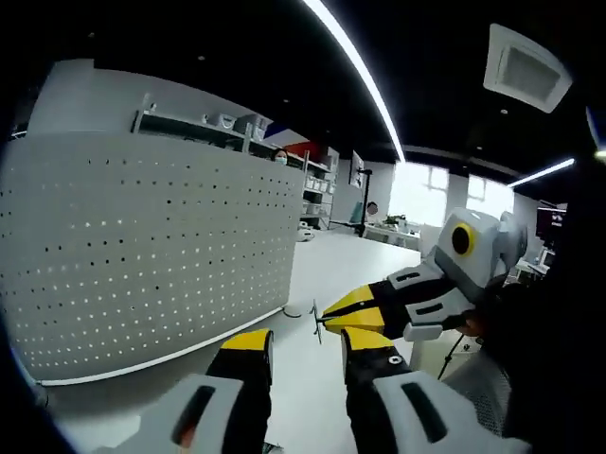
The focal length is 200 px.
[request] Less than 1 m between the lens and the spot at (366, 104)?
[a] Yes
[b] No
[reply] [b]
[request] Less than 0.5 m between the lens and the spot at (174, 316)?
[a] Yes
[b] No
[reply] [a]
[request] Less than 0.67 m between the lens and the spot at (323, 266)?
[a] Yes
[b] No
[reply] [b]
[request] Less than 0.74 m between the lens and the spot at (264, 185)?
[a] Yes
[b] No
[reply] [a]
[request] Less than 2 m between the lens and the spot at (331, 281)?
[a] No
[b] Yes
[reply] [b]
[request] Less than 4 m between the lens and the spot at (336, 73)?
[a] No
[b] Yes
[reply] [b]
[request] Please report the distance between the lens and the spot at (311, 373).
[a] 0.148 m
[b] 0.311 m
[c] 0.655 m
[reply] [b]
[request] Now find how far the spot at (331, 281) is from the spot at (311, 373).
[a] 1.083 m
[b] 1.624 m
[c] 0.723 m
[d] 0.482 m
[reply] [d]
